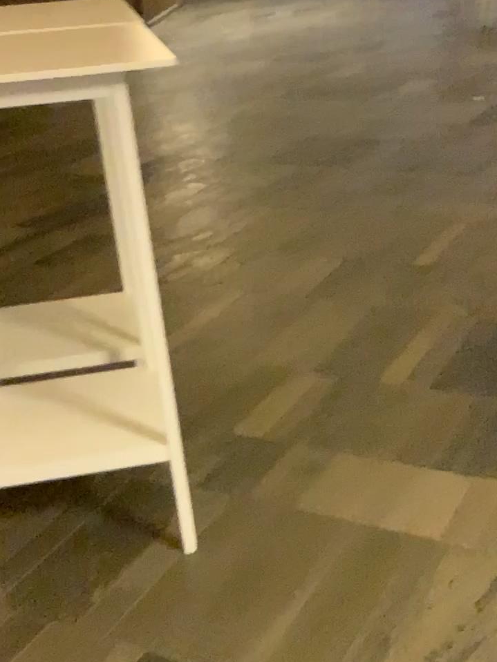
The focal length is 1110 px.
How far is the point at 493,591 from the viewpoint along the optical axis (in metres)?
2.44

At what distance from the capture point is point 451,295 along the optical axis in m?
4.05

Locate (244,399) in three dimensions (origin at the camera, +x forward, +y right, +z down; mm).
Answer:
(3398, -13, 209)

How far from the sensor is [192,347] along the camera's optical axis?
3.77 m

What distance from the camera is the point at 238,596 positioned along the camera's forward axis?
98.0 inches

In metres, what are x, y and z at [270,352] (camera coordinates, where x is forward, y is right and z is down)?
(3.70, 0.07, 0.07)

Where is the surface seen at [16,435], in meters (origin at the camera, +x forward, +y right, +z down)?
(2.66, -0.55, 0.25)

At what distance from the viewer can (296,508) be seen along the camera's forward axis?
111 inches

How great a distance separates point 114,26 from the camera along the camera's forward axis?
2.46 metres

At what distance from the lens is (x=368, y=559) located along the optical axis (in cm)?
259

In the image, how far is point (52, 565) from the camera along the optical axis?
2.65 metres

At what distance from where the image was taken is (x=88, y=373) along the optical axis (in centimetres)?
297
